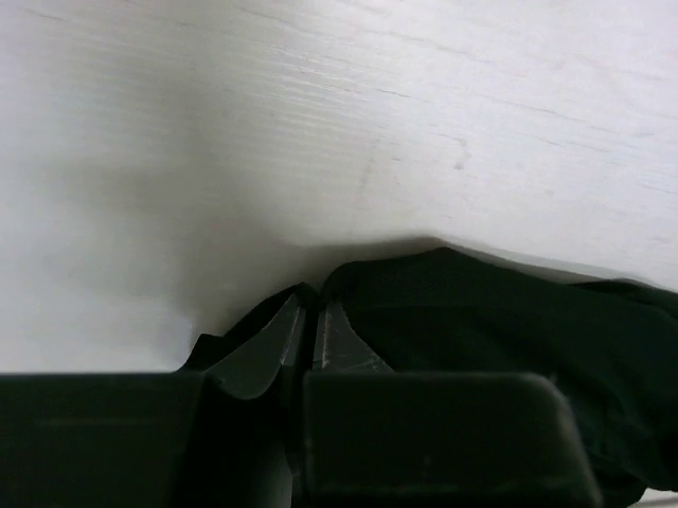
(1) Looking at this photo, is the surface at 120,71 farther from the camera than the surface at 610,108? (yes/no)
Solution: No.
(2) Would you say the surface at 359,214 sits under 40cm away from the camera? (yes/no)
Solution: Yes.
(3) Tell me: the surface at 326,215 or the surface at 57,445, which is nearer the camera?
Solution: Of the surface at 326,215 and the surface at 57,445, nearest the camera position is the surface at 57,445.
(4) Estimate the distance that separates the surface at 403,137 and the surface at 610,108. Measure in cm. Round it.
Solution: The distance separating the surface at 403,137 and the surface at 610,108 is roughly 7cm.
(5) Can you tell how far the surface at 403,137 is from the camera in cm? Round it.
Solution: Along the camera's viewing axis, the surface at 403,137 is 13cm out.
